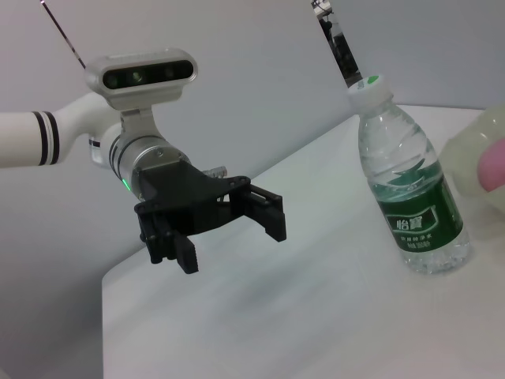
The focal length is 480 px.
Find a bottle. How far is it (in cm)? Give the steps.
Location: (402, 170)
Edge pixels: (365, 78), (444, 271)
Size in pixels = √((444 - 365)² + (271 - 78)²) = 209 px
Actual size ≈ 18.3 cm
Depth = focal length · actual size / size in pixels = 480 · 18.3 / 209 = 42.0 cm
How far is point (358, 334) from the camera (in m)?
0.411
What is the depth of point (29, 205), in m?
0.783
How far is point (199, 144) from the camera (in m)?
0.874
